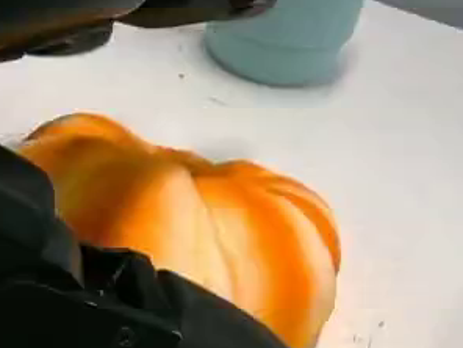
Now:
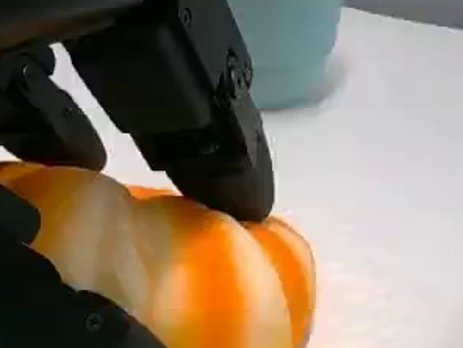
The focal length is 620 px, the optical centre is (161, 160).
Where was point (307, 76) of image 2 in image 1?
[324, 59]
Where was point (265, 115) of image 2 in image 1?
[281, 93]
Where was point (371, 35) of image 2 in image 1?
[377, 23]
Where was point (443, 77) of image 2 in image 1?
[443, 72]
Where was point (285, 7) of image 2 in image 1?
out of view
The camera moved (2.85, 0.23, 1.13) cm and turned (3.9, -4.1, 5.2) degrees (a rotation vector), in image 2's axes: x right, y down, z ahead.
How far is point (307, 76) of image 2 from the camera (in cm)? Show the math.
In image 1: (324, 59)
Lens distortion: small
Corrected for the turn = (324, 59) rotated by (-3.9, 4.1, -5.2) degrees = (362, 84)
Disparity in x = 362 - 307 = 55 px
Pixels from centre = 362 - 161 = 201 px
Depth = (focal length * move right - pixels from centre * move ahead) / disparity = (620 * 2.85 - 201 * 1.13) / 55 = (1767 - 227.13) / 55 = 1539.87 / 55 = 28.0 cm
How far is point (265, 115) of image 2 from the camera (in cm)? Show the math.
In image 1: (281, 93)
Lens distortion: small
Corrected for the turn = (281, 93) rotated by (-3.9, 4.1, -5.2) degrees = (322, 122)
Disparity in x = 322 - 265 = 57 px
Pixels from centre = 322 - 161 = 161 px
Depth = (focal length * move right - pixels from centre * move ahead) / disparity = (620 * 2.85 - 161 * 1.13) / 57 = (1767 - 181.93) / 57 = 1585.07 / 57 = 27.8 cm
